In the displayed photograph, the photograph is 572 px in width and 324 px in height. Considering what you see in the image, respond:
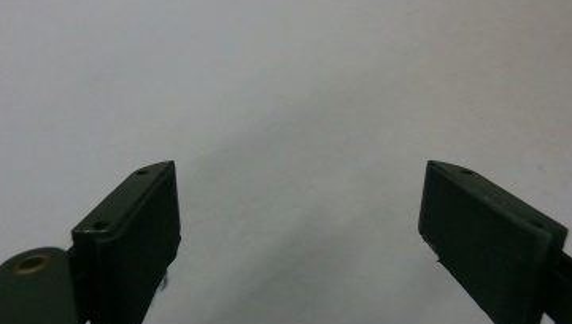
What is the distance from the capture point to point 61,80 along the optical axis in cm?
20.4

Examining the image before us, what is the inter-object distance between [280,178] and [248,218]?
0.02m

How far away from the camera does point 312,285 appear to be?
0.456ft

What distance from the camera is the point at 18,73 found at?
8.26 inches

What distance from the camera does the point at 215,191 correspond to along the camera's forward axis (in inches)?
6.36

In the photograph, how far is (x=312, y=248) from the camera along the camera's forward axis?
0.476ft

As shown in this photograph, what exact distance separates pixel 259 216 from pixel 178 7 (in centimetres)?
15.7

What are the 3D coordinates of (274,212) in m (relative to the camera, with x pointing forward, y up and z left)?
(0.154, -0.022, 0.006)

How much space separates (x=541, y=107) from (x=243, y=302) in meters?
0.16

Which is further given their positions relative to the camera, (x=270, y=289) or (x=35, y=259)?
(x=270, y=289)

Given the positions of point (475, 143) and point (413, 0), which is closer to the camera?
point (475, 143)

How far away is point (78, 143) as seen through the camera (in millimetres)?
182

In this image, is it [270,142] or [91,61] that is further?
[91,61]

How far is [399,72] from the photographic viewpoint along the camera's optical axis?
178 mm

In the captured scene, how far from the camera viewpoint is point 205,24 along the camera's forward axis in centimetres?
21.4

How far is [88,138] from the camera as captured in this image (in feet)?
0.60

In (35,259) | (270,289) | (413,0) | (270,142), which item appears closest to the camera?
(35,259)

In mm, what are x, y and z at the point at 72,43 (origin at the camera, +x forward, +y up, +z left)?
(218, 78, 140)

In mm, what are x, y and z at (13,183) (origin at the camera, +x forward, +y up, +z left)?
(174, -11, 143)

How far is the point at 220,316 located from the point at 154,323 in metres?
0.03

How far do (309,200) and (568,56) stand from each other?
5.70 inches

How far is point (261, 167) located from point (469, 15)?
142 mm

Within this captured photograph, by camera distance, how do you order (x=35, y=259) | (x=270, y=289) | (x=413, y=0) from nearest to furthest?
1. (x=35, y=259)
2. (x=270, y=289)
3. (x=413, y=0)
